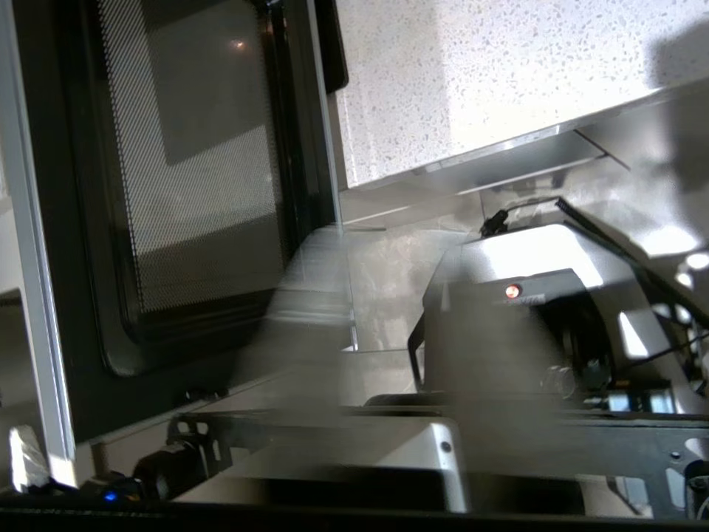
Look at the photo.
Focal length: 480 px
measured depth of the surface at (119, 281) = 29.5 centimetres.
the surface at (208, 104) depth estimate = 37.6 centimetres.
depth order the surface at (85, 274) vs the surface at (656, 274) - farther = The surface at (656, 274).
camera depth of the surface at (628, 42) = 33.5 centimetres.
